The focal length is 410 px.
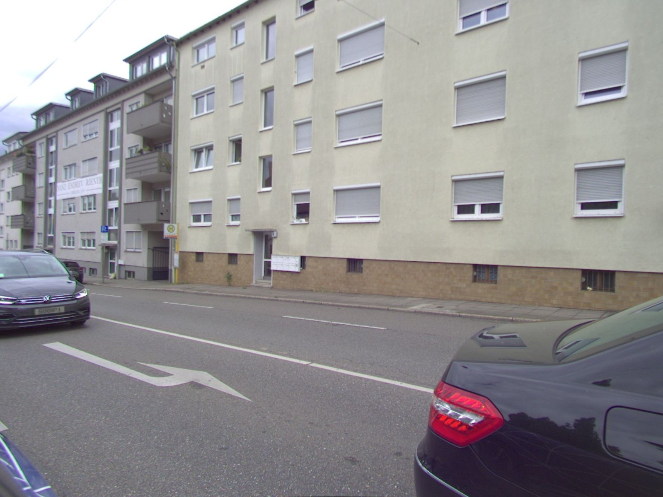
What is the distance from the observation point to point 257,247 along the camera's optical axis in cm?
1933

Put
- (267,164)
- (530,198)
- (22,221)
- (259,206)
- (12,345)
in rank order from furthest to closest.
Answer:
(22,221)
(267,164)
(259,206)
(530,198)
(12,345)

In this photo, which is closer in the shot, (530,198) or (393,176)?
(530,198)

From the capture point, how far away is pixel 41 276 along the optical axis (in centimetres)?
871

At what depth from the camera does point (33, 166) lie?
3997cm

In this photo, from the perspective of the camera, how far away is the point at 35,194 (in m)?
40.1

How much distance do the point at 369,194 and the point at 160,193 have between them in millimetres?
17693

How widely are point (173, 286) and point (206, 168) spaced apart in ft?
20.9

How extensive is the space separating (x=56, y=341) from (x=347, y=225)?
34.0ft

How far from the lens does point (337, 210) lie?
16.2m

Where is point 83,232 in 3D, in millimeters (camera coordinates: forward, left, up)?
(32525, 19320, 1169)

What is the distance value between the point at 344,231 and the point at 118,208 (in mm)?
19983

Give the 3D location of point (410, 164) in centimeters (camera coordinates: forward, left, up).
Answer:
(1407, -270, 280)

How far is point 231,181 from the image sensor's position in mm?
20397

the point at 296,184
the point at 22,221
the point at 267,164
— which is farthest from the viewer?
the point at 22,221

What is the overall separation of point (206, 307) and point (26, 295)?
534 centimetres

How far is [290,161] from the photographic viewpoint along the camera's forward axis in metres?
17.8

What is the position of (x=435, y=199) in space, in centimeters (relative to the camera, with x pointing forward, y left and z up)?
(1342, -341, 156)

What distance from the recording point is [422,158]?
13.7m

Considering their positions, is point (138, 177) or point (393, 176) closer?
point (393, 176)

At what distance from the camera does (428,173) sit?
13629mm

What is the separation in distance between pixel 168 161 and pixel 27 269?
50.1ft

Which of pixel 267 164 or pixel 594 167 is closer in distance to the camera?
pixel 594 167
